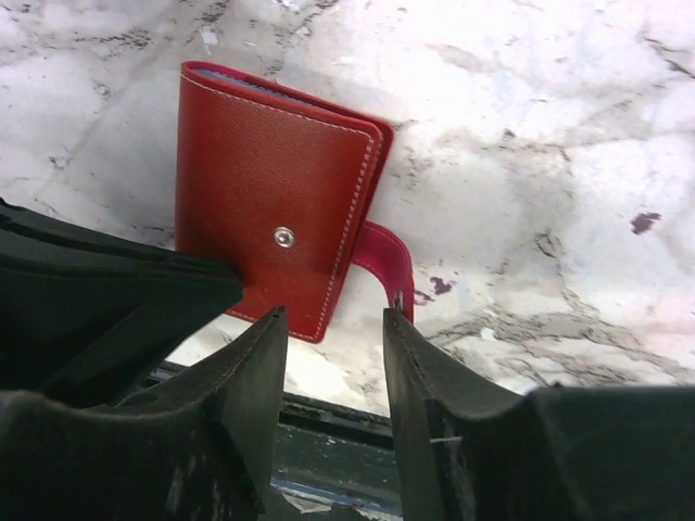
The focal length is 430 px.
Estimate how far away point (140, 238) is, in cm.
20.3
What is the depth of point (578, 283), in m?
0.17
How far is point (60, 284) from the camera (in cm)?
12.6
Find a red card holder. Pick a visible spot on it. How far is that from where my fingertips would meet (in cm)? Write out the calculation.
Where the fingertips would meet: at (334, 319), depth ≈ 14.9 cm
Red card holder: at (280, 165), depth ≈ 14.9 cm
Ahead = object depth − fingertip depth = 14.9 − 14.9 = 0.0 cm
Right of the fingertips ≈ -1.9 cm
Down from the fingertips ≈ -5.4 cm
Distance = √(ahead² + right² + down²) = √(0.0² + (-1.9)² + (-5.4)²) = 5.7 cm
